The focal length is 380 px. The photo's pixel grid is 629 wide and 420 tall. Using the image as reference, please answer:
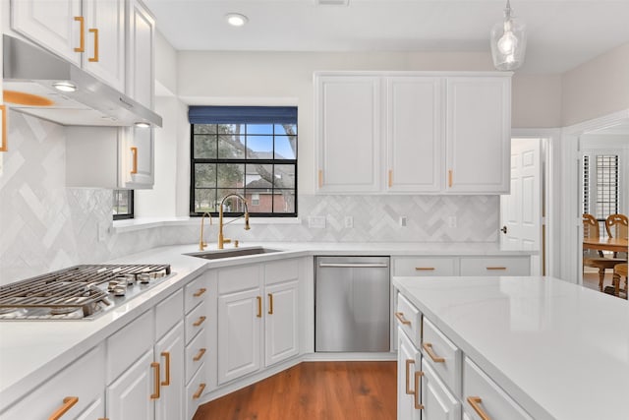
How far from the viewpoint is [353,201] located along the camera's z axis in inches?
143

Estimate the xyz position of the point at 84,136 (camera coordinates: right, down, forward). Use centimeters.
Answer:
(-125, -40, 208)

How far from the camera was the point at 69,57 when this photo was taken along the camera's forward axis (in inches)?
59.7

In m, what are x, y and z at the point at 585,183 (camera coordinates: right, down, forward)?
(5.19, -0.51, 7.35)

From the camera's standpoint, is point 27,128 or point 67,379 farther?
point 27,128

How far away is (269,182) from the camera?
3.86 metres

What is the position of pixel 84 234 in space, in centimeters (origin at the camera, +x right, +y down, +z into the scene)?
(-134, 14, 223)

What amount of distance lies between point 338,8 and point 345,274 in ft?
6.57

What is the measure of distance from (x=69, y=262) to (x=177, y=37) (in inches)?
83.8

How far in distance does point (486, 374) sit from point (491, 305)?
46cm

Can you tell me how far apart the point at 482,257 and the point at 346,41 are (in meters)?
2.16

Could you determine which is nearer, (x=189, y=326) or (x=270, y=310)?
(x=189, y=326)

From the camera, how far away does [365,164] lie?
328cm

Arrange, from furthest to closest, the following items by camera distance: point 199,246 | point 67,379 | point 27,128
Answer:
point 199,246 > point 27,128 > point 67,379

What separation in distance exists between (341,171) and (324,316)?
1204 millimetres

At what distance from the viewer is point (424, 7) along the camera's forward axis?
9.16 feet

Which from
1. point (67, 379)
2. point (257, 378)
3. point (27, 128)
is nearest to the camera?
point (67, 379)

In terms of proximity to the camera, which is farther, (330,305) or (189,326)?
(330,305)

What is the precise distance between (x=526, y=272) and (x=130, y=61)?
317 centimetres

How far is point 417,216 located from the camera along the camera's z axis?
367 cm

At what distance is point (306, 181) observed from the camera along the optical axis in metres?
3.60

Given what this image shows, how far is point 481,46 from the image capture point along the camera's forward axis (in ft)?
11.4

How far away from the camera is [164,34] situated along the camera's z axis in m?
3.22
